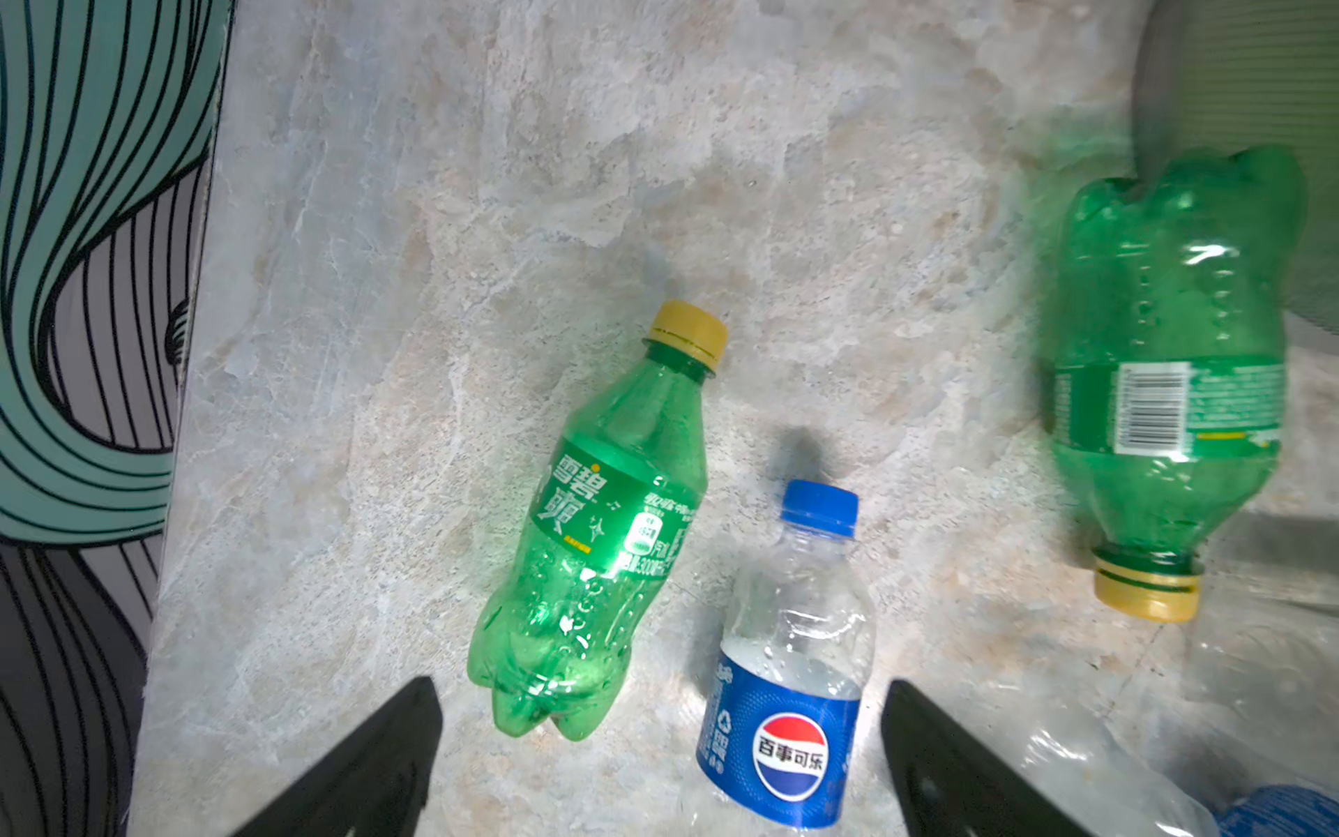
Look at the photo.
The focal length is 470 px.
Moving the green plastic bottle at (621, 492) toward the Pepsi bottle at (797, 646): up or down, as seen in the picture? Down
Is the green plastic bottle at (621, 492) narrow enough to fit between gripper fingers opened all the way to 2 cm? No
